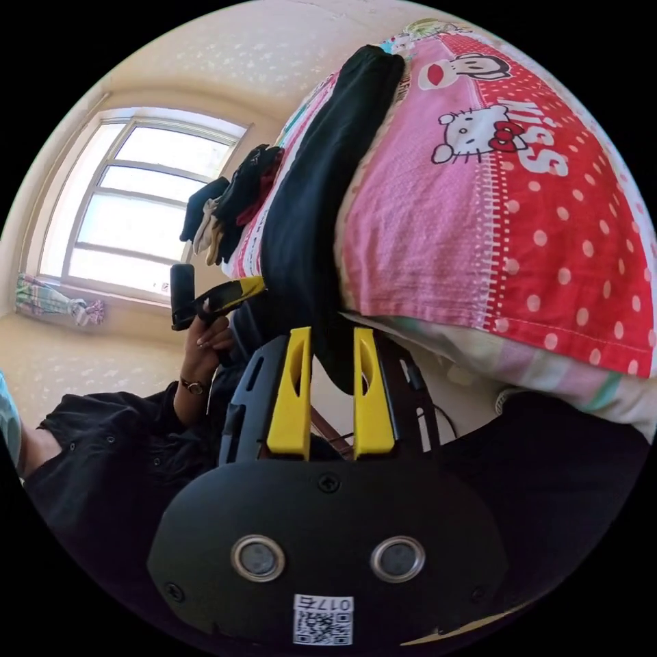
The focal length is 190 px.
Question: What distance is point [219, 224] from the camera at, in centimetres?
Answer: 62.2 cm

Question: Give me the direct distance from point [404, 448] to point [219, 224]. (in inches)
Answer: 34.7 in

